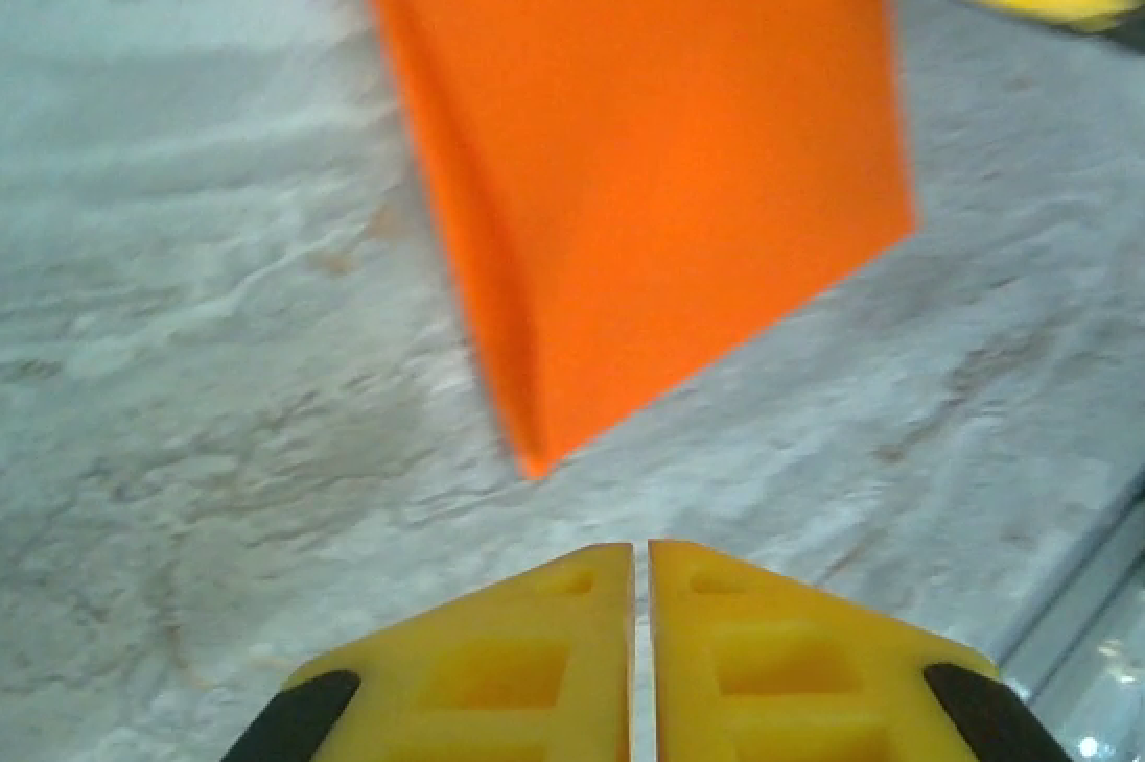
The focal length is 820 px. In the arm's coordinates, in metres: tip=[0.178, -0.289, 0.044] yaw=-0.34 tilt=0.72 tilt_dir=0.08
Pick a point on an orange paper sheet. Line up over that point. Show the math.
Orange paper sheet: at (644, 76)
Spot straight below the gripper: (498, 491)
Offset right in the image: about 0.024 m
Offset up in the image: about 0.058 m
Image right, in the arm's axes = (cos(yaw), sin(yaw)) = (cos(-0.34), sin(-0.34)) = (0.943, -0.333)
Image up, in the arm's axes = (-sin(yaw), cos(yaw)) = (0.333, 0.943)
Move = offset right * image right + offset up * image up = 0.024 * (0.943, -0.333) + 0.058 * (0.333, 0.943) = (0.042, 0.047) m
Target = tip + move = (0.178, -0.289) + (0.042, 0.047) = (0.220, -0.242) m
Length of the move = sqrt(0.042^2 + 0.047^2) = 0.063 m
Already lined up (within 0.02 m)? 0.063 >= 0.02, so no
